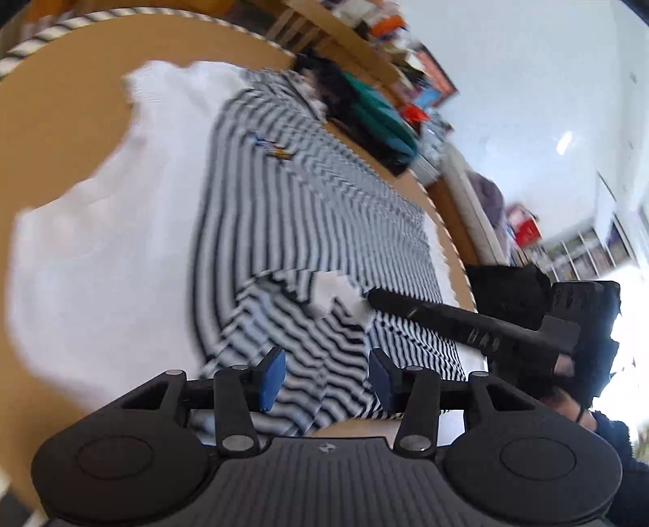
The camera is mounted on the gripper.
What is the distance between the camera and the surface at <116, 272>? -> 140 millimetres.
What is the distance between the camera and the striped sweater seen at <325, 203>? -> 333 millimetres.
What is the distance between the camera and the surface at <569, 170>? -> 2052 millimetres.
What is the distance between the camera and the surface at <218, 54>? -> 327 millimetres.
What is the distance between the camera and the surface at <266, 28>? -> 727 millimetres.
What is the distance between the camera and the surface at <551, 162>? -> 1987 millimetres.
